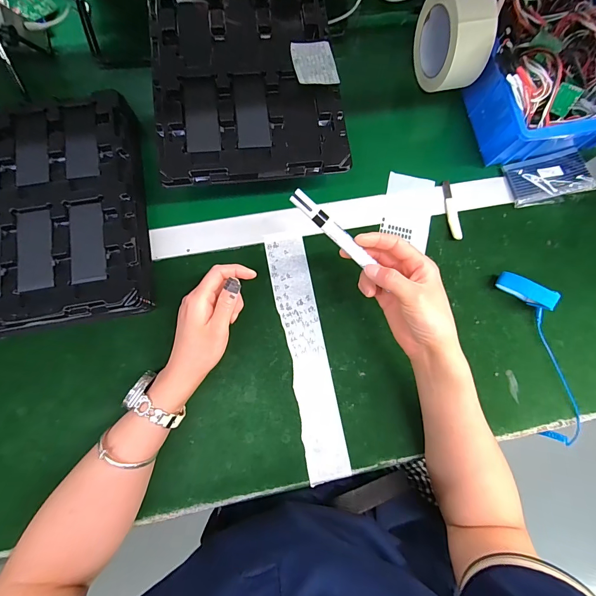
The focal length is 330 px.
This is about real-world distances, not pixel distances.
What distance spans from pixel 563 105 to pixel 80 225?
1.973 ft

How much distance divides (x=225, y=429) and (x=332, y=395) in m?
0.133

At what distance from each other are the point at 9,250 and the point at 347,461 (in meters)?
0.458

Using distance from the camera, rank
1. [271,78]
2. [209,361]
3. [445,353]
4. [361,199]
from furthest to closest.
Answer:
[361,199] > [271,78] > [209,361] > [445,353]

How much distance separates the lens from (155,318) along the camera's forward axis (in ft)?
1.314

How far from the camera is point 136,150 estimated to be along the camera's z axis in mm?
416

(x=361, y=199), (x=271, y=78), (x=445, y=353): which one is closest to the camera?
(x=445, y=353)

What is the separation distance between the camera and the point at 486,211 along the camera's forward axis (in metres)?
0.442

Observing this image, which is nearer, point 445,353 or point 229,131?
point 445,353

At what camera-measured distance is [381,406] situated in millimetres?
404

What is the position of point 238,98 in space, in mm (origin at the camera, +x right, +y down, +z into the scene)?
(-70, -236, 380)

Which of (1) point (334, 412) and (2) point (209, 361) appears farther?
(1) point (334, 412)

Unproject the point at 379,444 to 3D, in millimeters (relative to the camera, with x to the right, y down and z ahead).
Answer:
(99, 177, 395)

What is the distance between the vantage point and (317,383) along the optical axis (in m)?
0.404

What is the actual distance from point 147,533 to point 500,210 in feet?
2.444

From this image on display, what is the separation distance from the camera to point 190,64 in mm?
384

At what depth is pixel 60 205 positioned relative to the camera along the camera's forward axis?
38.0 cm

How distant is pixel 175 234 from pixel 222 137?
0.448ft

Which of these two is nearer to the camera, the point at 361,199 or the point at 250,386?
the point at 250,386

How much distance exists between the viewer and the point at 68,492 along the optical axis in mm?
321

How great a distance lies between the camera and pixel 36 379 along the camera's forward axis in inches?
15.36

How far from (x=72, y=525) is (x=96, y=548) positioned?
0.033 meters

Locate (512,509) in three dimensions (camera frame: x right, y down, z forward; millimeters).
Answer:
(230, 226, 350)
